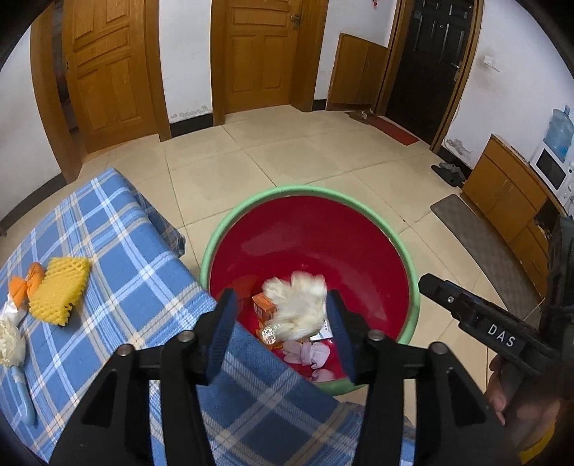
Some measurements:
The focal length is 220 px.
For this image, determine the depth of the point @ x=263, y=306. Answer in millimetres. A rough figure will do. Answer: 387 mm
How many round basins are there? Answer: There is one round basin.
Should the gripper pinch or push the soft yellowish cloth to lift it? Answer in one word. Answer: Pinch
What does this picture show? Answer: A black robot gripper is near a round basin with a red inside and a green rim that holds some pale items, next to a table with a blue plaid cover in a room with wooden doors.
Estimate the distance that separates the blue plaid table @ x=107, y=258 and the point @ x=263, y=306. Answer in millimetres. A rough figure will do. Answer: 277 mm
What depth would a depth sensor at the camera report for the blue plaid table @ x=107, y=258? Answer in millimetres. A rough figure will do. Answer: 177 mm
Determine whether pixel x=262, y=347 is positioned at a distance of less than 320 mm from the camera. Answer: yep
